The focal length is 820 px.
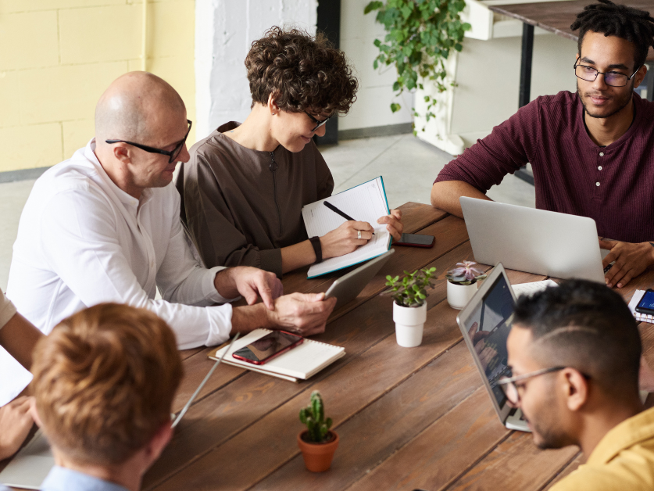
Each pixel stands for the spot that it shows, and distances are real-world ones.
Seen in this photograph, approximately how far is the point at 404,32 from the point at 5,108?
247cm

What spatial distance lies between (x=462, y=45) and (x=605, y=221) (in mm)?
2773

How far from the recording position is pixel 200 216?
2295 millimetres

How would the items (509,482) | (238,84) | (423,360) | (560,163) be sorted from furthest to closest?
(238,84)
(560,163)
(423,360)
(509,482)

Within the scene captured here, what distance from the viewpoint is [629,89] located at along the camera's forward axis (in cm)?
241

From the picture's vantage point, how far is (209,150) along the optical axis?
234cm

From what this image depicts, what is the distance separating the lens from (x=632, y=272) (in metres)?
2.15

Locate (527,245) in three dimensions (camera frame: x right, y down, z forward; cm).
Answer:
(52, 0, 213)

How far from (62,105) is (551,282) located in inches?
144

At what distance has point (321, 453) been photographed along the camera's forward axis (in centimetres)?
139

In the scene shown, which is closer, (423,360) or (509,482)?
(509,482)

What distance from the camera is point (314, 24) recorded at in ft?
16.0

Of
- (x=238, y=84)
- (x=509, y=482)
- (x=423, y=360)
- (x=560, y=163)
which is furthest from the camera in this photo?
(x=238, y=84)

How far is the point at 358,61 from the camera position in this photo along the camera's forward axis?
548 centimetres

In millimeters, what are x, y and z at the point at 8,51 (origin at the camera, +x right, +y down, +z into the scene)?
(-1816, -1101, 4624)

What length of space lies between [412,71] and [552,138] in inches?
108

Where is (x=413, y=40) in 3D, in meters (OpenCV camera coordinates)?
(0.56, -1.31, 5.24)

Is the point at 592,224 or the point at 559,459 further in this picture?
the point at 592,224

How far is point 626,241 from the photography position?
2462 mm

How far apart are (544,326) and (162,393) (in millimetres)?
569

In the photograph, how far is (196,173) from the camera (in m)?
2.30

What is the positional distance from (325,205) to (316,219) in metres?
0.05

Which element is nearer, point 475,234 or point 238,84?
point 475,234
